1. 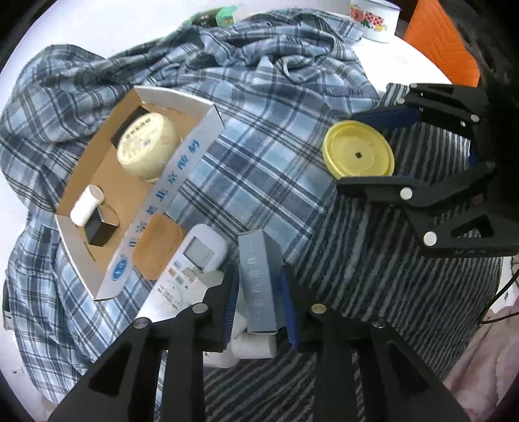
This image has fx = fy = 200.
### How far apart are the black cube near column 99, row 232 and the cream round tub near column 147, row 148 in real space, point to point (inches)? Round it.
From the black cube near column 99, row 232 to the cream round tub near column 147, row 148 it is 5 in.

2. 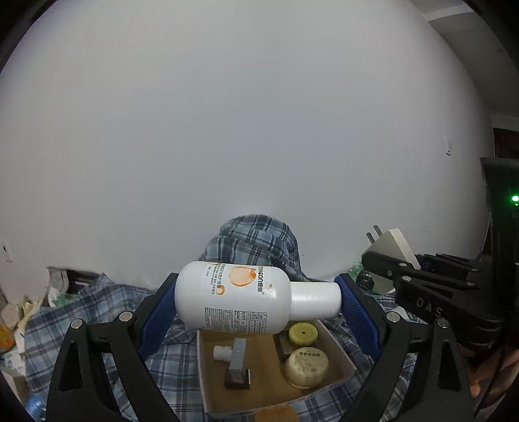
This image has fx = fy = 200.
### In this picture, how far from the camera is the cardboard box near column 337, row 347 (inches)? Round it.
The cardboard box near column 337, row 347 is at a depth of 11 in.

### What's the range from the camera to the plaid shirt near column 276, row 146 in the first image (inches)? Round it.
From where the picture was taken, the plaid shirt near column 276, row 146 in the first image is about 8 in away.

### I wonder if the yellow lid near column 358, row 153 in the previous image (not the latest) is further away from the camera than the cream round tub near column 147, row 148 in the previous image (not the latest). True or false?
False

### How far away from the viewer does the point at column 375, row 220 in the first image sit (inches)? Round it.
The point at column 375, row 220 in the first image is at a depth of 5 in.

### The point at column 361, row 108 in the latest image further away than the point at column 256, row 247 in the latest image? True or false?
True

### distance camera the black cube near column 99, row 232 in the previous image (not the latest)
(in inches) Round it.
From where the picture was taken, the black cube near column 99, row 232 in the previous image (not the latest) is about 7 in away.

